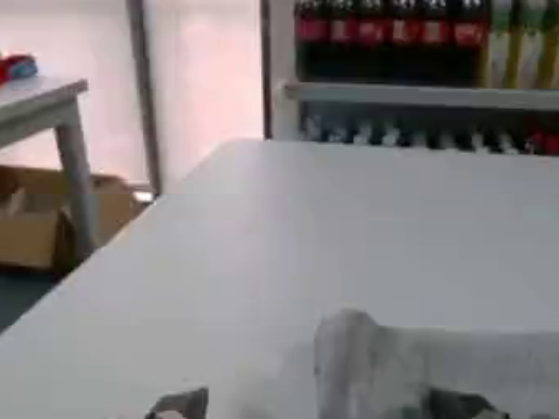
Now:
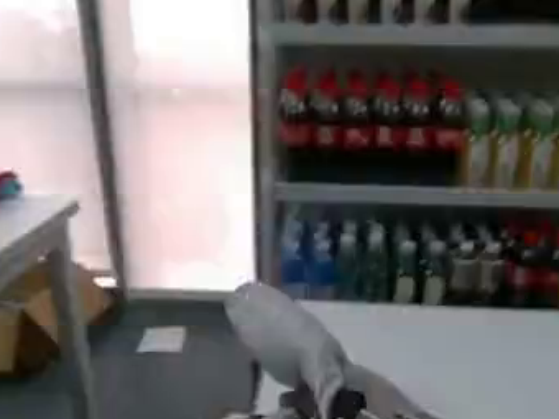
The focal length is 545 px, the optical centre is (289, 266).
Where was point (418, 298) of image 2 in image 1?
hidden
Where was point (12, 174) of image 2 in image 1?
[29, 58]
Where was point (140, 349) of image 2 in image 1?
hidden
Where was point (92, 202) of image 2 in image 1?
[132, 117]
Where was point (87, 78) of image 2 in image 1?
out of view
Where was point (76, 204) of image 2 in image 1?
[86, 82]
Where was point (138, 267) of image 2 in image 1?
[172, 176]
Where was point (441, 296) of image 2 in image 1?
hidden
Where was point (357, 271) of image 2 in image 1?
hidden
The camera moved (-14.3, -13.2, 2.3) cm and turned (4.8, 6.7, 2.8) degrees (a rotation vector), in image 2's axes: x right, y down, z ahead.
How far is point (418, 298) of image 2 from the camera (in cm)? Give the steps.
Match in image 1: hidden, so can't triangulate
Estimated depth ~ 142.2 cm
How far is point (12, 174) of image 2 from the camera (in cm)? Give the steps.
Match in image 1: (29, 58)
Lens distortion: small
Without the rotation = (29, 58) rotated by (-4.8, -6.7, -2.8) degrees = (-55, 112)
Shift in x = -55 - 12 = -67 px
Pixels from centre = -55 - 289 = -344 px
Depth = (focal length * move right - pixels from centre * move ahead) / shift = (545 * (-14.3) - (-344) * 2.3) / (-67) = (-7793.5 - (-791.2)) / (-67) = -7002.3 / (-67) = 104.5 cm
